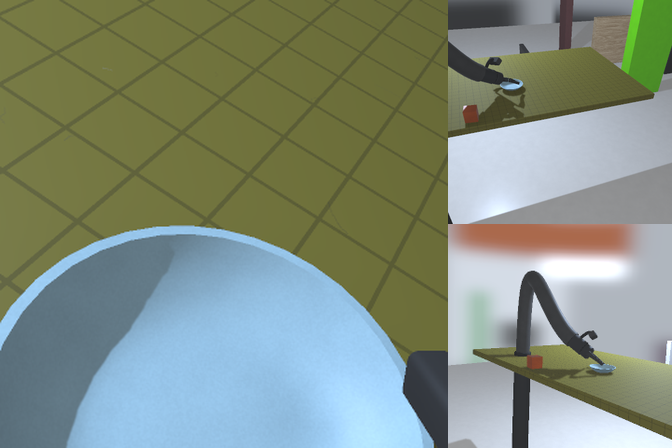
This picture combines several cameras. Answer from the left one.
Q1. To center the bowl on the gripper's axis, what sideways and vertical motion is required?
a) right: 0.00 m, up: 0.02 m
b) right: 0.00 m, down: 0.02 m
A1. b

